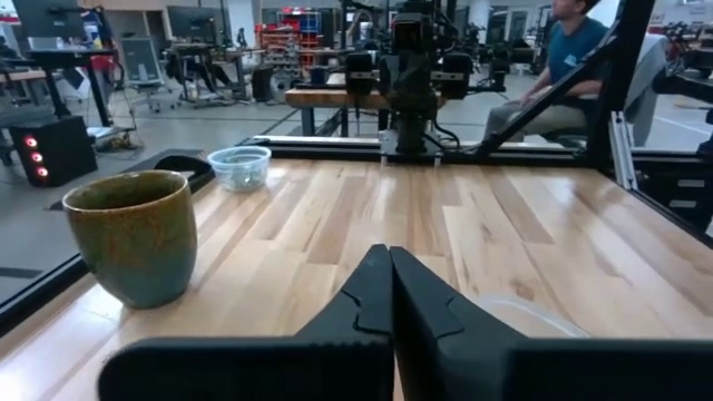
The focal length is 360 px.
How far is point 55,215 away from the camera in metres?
2.426

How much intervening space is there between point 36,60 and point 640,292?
4.351 metres

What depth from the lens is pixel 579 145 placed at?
2.375 ft

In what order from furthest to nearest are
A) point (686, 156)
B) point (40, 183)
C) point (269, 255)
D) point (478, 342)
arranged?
point (40, 183) > point (686, 156) > point (269, 255) > point (478, 342)

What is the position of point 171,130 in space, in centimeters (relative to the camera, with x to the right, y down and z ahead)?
(-199.1, -76.5, 379.5)

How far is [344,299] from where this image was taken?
7.2cm

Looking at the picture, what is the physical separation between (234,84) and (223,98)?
26.5 centimetres

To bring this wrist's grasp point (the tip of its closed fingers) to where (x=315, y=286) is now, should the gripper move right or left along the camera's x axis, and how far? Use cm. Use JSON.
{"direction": "left", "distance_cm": 5.6}

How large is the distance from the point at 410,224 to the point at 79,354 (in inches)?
14.92

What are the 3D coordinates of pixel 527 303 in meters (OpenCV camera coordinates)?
(0.167, 0.099, 0.355)

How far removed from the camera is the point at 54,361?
29.1 cm

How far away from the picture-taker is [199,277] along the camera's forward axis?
393mm

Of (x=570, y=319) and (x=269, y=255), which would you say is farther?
(x=269, y=255)

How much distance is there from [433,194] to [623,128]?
366 mm

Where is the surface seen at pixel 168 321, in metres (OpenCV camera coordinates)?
(-0.177, 0.110, 0.333)

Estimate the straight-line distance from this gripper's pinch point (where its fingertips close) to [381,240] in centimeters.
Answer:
35.6

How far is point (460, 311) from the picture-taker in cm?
6.7

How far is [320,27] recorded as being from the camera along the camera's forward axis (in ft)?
14.946

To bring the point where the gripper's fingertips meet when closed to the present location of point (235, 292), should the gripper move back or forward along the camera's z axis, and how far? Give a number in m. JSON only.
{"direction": "forward", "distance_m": 0.261}

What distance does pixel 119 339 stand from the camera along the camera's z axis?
312 millimetres

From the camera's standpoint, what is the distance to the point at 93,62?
140.68 inches

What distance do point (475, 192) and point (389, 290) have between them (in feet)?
1.821

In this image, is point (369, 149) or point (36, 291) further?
point (369, 149)

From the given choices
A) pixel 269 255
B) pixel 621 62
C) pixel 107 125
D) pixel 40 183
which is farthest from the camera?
pixel 107 125

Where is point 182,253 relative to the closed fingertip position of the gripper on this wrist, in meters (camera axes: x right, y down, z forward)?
(-0.176, 0.028, 0.226)

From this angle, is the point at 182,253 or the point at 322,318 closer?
the point at 322,318

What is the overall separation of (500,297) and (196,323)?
0.295 m
